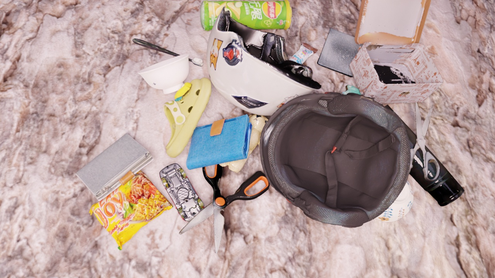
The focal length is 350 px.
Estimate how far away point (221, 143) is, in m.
0.70
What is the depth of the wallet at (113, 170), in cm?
70.7
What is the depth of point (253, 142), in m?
0.72
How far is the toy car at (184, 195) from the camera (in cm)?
70.9
